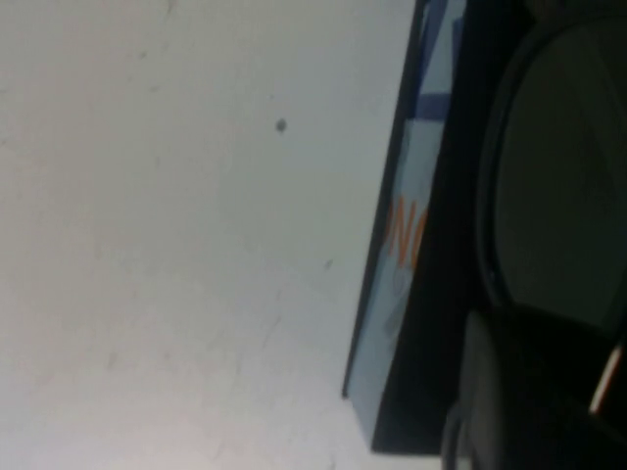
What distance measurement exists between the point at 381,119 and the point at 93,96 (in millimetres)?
89

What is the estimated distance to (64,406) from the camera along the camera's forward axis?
19.9 cm

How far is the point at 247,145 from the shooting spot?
18.7 centimetres

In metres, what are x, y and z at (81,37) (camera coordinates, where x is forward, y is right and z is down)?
(0.173, -0.066, -0.061)

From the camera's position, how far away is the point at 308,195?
0.634 ft

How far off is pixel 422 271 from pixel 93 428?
4.83 inches

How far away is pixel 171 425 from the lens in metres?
0.206

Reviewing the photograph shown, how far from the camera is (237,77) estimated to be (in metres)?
0.183

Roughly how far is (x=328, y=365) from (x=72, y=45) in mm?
130

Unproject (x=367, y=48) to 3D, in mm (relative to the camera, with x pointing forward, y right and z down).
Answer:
(186, 18, -62)

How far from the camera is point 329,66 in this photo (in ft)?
0.608

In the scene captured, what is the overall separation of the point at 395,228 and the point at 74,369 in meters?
0.114

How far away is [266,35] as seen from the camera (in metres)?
0.182

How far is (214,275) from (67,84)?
2.85 inches

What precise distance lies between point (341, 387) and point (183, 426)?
0.056m

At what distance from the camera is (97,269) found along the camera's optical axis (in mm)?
190

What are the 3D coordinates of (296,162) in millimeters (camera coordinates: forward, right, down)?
(190, -5, -28)

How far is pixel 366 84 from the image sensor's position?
7.41 inches
